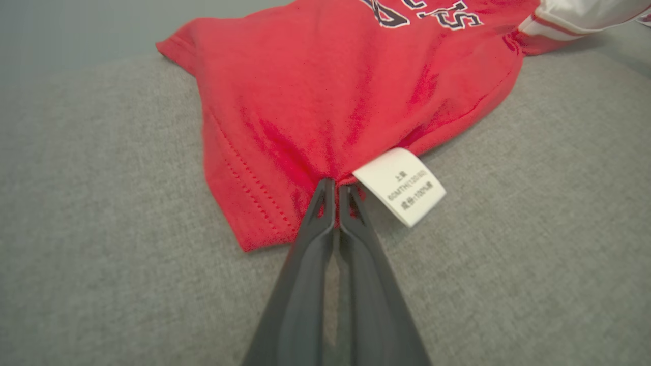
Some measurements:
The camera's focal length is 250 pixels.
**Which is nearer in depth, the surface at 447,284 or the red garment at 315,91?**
the surface at 447,284

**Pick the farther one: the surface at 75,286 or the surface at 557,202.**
the surface at 557,202

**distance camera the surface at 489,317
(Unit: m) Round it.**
approximately 0.08 m

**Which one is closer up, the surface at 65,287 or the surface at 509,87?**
the surface at 65,287

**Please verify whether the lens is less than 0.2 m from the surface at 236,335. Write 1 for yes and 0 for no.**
1

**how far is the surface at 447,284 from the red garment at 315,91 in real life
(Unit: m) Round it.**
approximately 0.10 m

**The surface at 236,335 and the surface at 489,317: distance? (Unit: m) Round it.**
approximately 0.08 m

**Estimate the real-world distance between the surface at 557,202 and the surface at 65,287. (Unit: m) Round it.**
approximately 0.19 m

